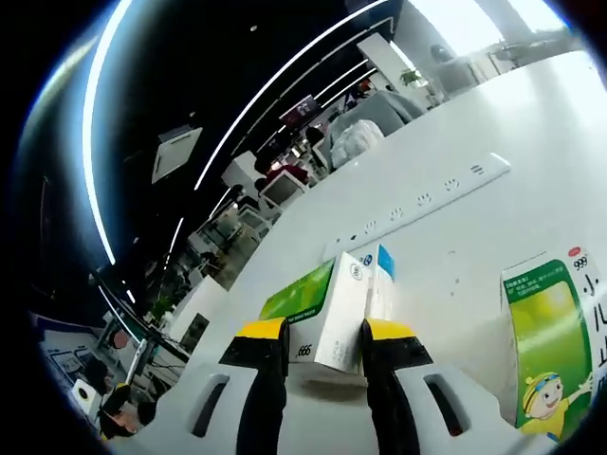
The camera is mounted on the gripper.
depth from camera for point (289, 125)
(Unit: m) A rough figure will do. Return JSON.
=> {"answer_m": 2.84}
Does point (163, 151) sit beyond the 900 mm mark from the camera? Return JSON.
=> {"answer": true}
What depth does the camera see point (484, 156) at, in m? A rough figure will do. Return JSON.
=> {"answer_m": 0.20}
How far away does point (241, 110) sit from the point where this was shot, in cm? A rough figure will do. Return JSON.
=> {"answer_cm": 348}
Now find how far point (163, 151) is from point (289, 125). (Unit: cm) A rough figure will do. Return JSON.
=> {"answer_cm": 211}
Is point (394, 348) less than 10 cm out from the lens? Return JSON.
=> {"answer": true}
